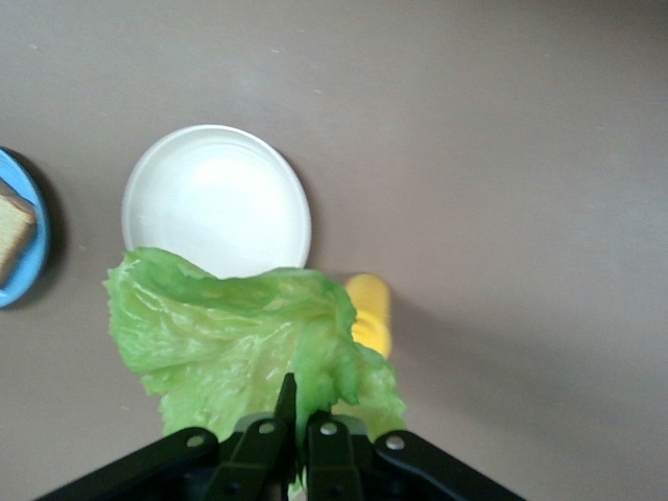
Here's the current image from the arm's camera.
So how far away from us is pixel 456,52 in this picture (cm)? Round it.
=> Maybe 37 centimetres.
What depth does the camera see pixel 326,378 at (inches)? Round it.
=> 5 inches or so.
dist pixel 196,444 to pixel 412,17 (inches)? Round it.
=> Somewhere around 16 inches.
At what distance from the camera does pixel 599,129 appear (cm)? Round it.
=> 36 centimetres or so.
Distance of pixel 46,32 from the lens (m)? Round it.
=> It's roughly 0.43 metres from the lens.
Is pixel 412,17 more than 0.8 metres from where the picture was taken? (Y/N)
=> N.
